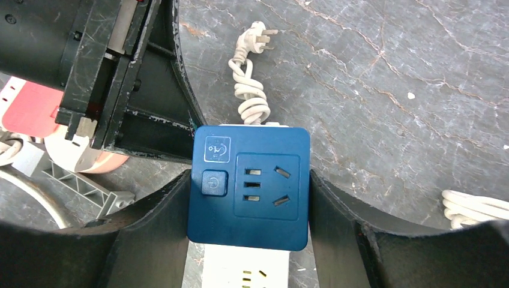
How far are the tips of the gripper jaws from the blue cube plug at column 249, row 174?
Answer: 2.1 centimeters
